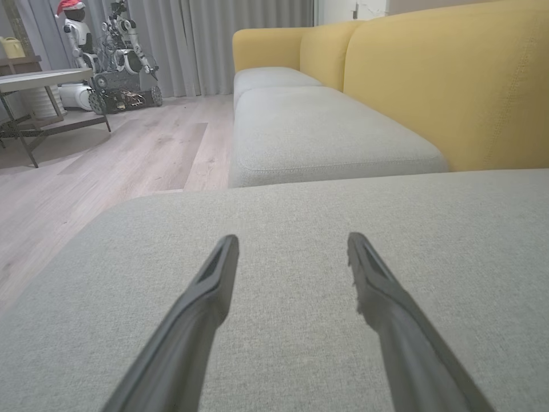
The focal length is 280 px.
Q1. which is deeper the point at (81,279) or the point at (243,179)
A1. the point at (243,179)

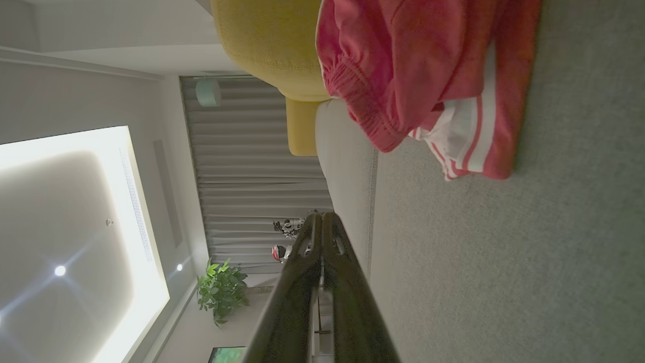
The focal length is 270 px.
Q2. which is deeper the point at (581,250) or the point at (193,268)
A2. the point at (193,268)

